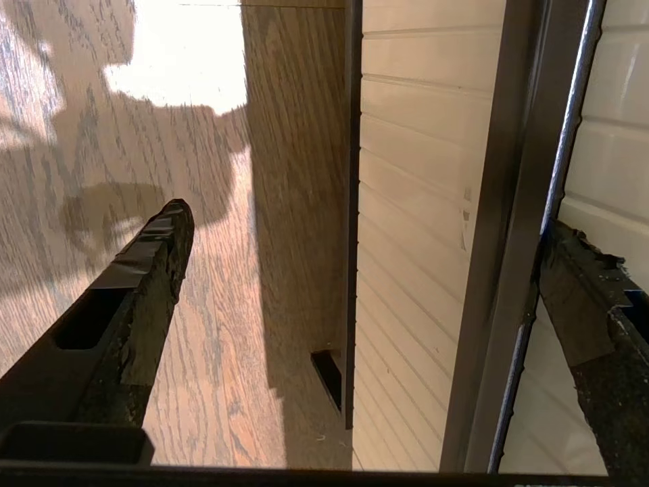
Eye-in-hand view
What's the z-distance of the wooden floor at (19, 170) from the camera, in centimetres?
Maybe 31.4 cm.
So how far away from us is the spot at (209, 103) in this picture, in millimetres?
The spot at (209, 103) sits about 334 mm away.
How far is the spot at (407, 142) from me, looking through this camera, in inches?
The camera is 8.5 in from the spot at (407, 142).
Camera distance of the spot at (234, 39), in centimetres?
Roughly 32.2 cm.
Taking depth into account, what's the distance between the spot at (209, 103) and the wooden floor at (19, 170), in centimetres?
Roughly 14.7 cm.
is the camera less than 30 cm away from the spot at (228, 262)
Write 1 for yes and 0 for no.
0
